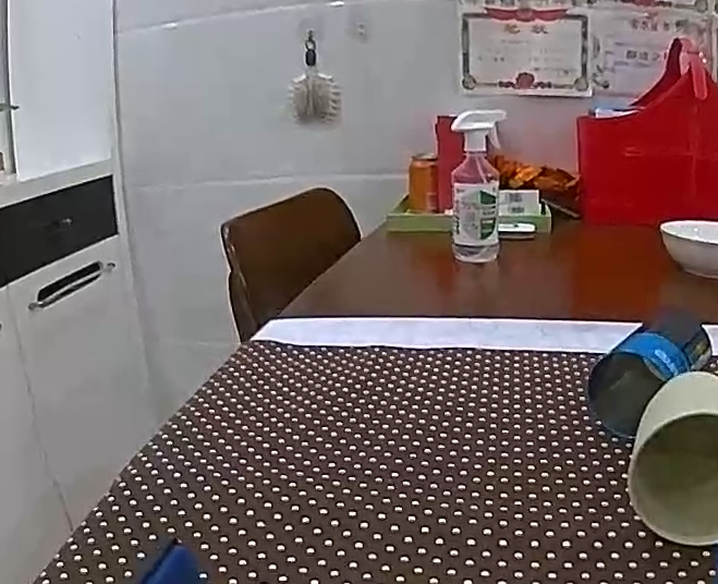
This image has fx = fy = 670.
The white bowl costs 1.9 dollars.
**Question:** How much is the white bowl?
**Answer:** The white bowl costs 1.9 dollars.

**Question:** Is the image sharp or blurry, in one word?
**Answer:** Blurry

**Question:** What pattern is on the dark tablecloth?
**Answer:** Small white dots

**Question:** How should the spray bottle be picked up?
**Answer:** Upright, without squeezing the trigger

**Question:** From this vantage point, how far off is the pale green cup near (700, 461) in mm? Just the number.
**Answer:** 338

